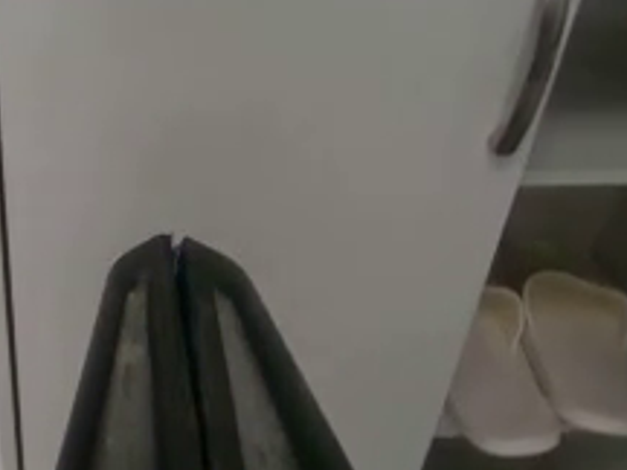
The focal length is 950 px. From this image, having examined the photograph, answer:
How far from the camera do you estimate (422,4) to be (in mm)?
390

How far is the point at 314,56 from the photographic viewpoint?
15.34 inches

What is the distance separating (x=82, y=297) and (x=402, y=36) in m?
0.174

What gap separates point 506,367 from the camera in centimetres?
70.0

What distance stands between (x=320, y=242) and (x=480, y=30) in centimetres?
11.1

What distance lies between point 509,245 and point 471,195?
37.0 centimetres

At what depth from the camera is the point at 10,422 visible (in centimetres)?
45.4

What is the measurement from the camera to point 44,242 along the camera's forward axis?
402mm

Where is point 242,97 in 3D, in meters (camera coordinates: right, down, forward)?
(-0.030, -0.055, 0.390)

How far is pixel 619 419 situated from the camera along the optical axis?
0.672m

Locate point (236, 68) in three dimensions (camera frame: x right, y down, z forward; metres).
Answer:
(-0.032, -0.065, 0.381)

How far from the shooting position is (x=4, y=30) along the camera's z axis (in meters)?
0.342

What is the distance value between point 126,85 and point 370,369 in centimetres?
21.3

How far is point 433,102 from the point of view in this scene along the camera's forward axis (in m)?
0.420

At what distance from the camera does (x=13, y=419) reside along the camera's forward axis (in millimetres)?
455

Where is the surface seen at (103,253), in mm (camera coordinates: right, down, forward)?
(-94, 8, 415)
